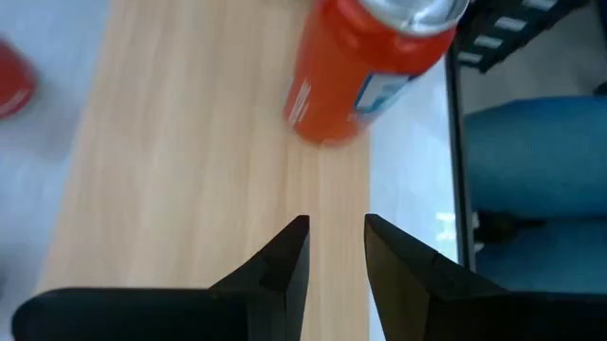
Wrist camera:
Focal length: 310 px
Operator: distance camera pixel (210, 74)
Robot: 21.7 cm.
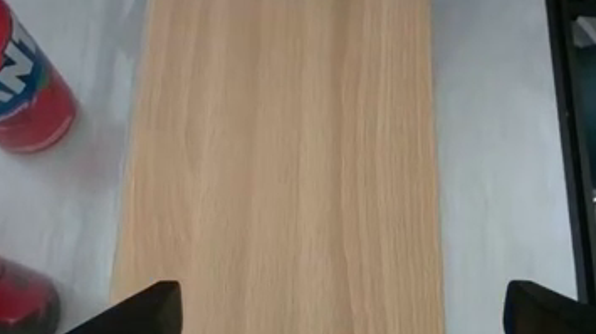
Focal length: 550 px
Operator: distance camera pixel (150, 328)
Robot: 8.5 cm.
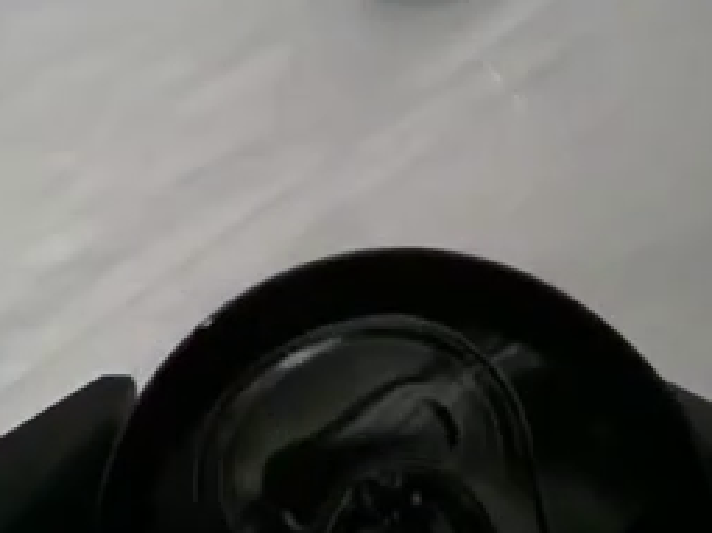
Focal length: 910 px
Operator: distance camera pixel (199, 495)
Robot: 8.3 cm.
